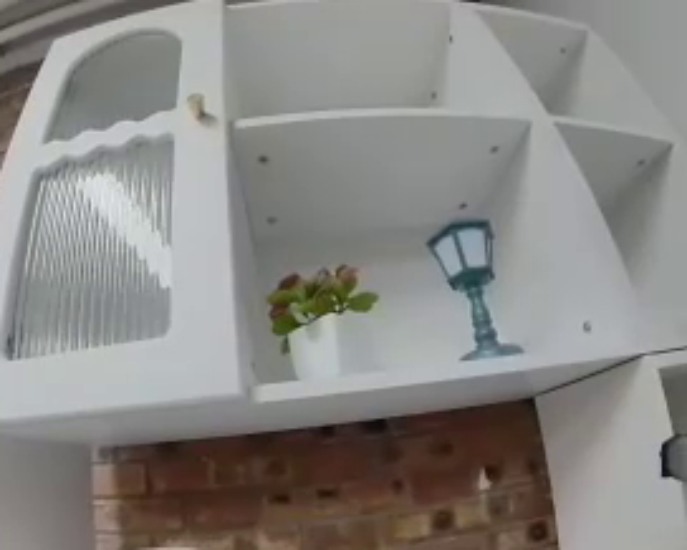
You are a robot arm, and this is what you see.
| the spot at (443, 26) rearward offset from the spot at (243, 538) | 20.0 centimetres |
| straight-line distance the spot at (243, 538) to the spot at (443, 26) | 95.2 centimetres |
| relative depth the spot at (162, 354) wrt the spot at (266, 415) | -7.4 centimetres |
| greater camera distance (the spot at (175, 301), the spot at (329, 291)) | the spot at (329, 291) |
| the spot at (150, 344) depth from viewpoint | 29.1 centimetres |
